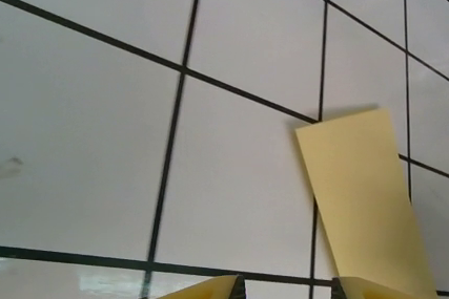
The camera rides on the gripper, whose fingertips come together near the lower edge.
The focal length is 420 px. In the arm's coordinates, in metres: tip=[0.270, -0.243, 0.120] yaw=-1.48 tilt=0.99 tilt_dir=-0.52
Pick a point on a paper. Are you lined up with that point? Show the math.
Paper: at (364, 198)
Where the gripper would land if lowered vertically: (113, 281)
Error right in the picture ≈ 0.163 m
Error up in the picture ≈ 0.053 m
Picture right, in the arm's axes = (cos(yaw), sin(yaw)) = (cos(-1.48), sin(-1.48)) = (0.091, -0.996)
Picture up, in the arm's axes = (-sin(yaw), cos(yaw)) = (0.996, 0.091)
Move = error right × picture right + error up × picture up = 0.163 × (0.091, -0.996) + 0.053 × (0.996, 0.091) = (0.068, -0.158) m
New position = tip + move = (0.270, -0.243) + (0.068, -0.158) = (0.338, -0.401) m
Length of the move = √(0.068² + (-0.158)²) = 0.172 m
Lined up (within 0.02 m)? 0.172 ≥ 0.02, so no
